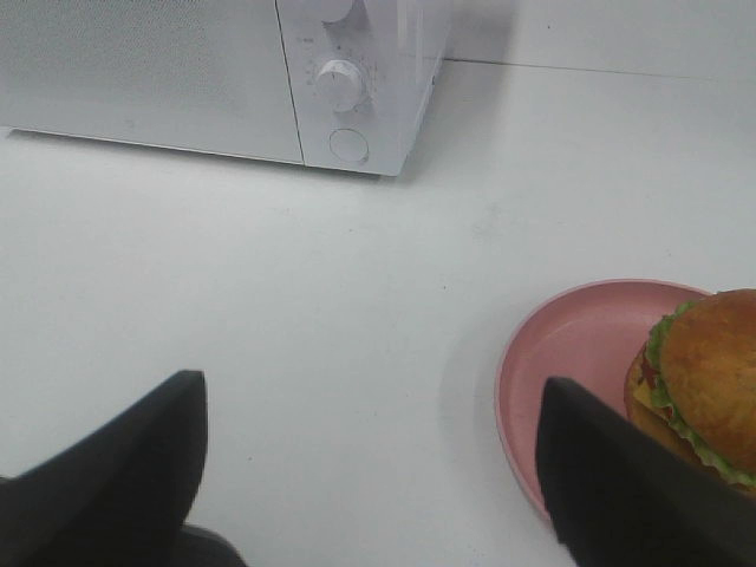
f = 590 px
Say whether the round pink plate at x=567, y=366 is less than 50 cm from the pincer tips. yes
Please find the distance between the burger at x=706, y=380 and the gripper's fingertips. 22.3 cm
